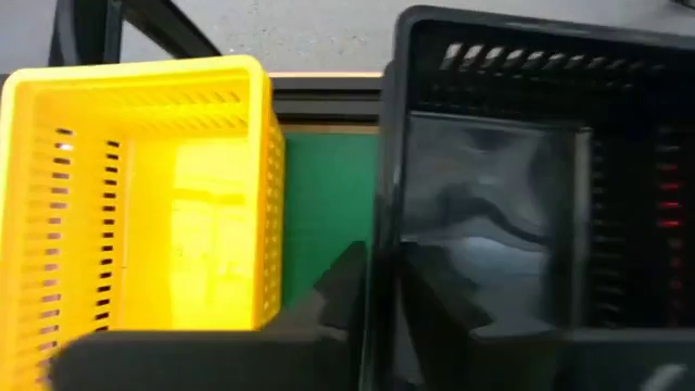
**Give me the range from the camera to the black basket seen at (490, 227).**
~16.9 centimeters

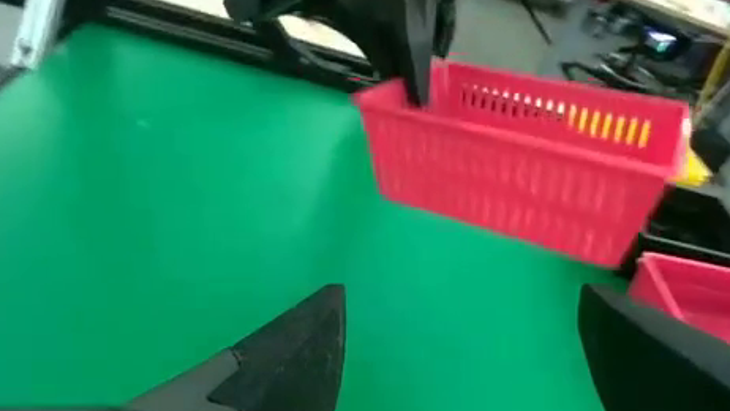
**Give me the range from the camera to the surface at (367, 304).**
~38.5 centimeters

